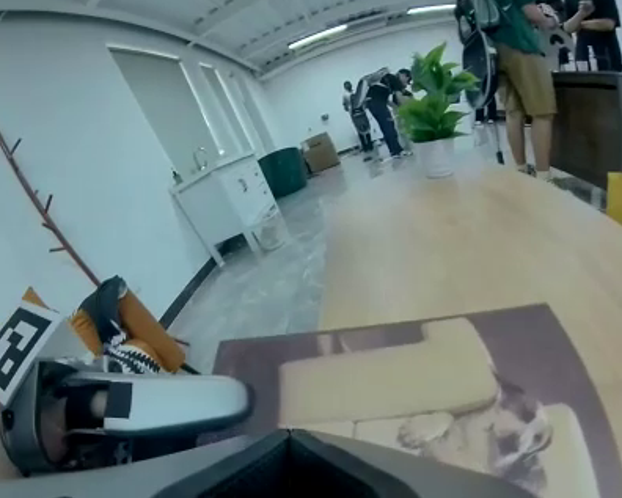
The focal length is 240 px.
1. So is the spot at pixel (270, 206) further from the camera than 2 m, would you say?
yes
2. Pick the farther one: the spot at pixel (274, 117) or the spot at pixel (291, 173). Use a full sentence.
Checking the spot at pixel (274, 117) against the spot at pixel (291, 173), the farther from the camera turns out to be the spot at pixel (274, 117).
3. Is the spot at pixel (354, 305) nearer the camera than the spot at pixel (219, 318), or is it the reverse? Use a full sentence.
Weighing the spot at pixel (354, 305) against the spot at pixel (219, 318) for camera distance, the nearer is the spot at pixel (354, 305).
4. What's nearer the camera in this picture, the spot at pixel (76, 233) or the spot at pixel (181, 409)? Use a full sentence.
Between the spot at pixel (181, 409) and the spot at pixel (76, 233), the nearer to the camera turns out to be the spot at pixel (181, 409).
